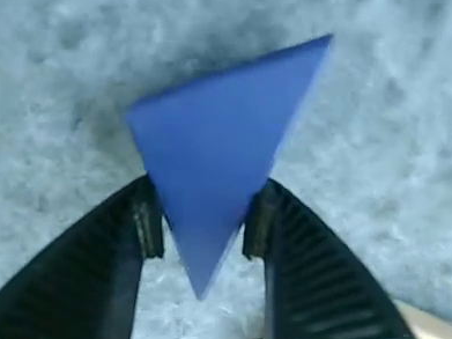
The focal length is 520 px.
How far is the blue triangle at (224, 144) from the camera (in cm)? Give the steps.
Actual size ≈ 3.2 cm
Edge pixels: (141, 99), (270, 169)
Apparent size = √((270 - 141)² + (169 - 99)²) = 147 px
Distance = focal length × actual size / apparent size = 520 × 3.2 / 147 = 11.3 cm
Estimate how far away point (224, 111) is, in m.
0.11
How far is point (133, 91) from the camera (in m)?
0.12
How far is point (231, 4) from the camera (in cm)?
11.3
